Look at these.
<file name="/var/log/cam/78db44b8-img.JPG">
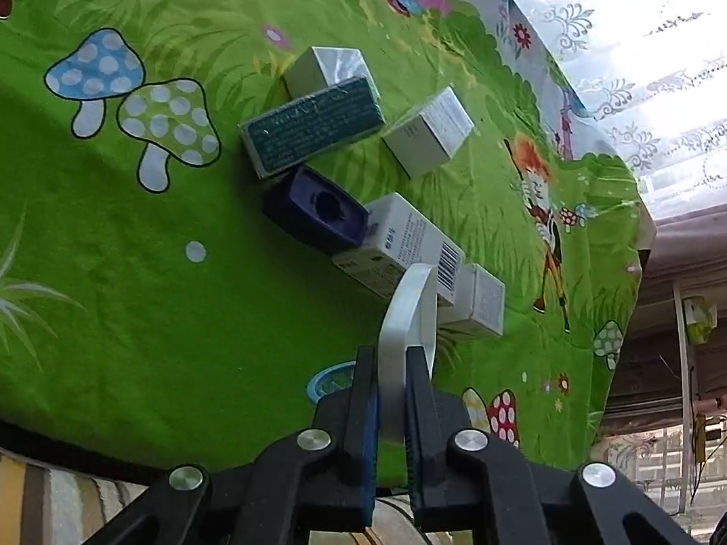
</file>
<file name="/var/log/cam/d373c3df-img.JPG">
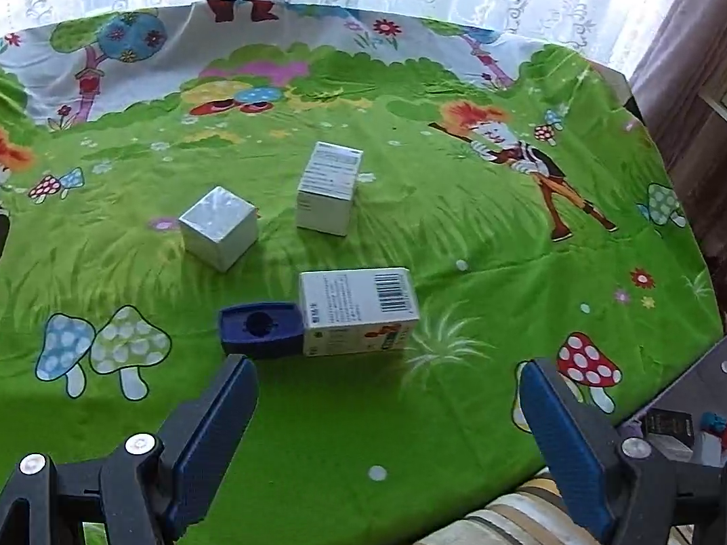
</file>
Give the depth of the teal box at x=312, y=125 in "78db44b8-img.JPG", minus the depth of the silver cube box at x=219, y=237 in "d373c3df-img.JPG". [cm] -6.3 cm
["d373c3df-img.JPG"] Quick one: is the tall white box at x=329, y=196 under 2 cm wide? No
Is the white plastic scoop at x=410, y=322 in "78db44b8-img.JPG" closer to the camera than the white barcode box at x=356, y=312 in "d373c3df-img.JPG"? Yes
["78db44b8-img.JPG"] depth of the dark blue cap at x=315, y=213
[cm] Roughly 20.9 cm
